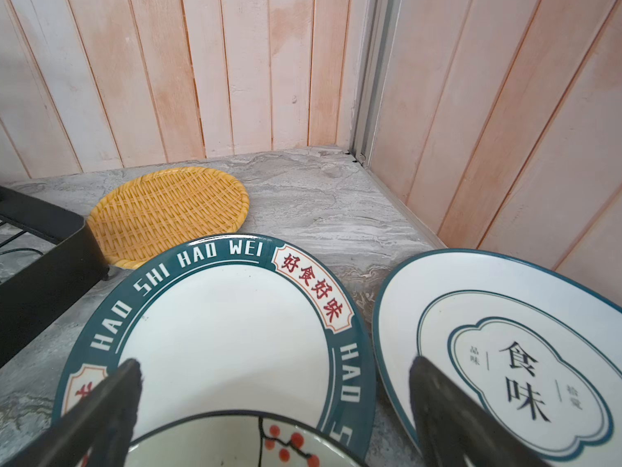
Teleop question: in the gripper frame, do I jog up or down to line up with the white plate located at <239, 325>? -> down
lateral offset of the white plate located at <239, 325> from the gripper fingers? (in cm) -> left: 2.6
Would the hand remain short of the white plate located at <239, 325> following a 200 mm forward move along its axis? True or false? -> false
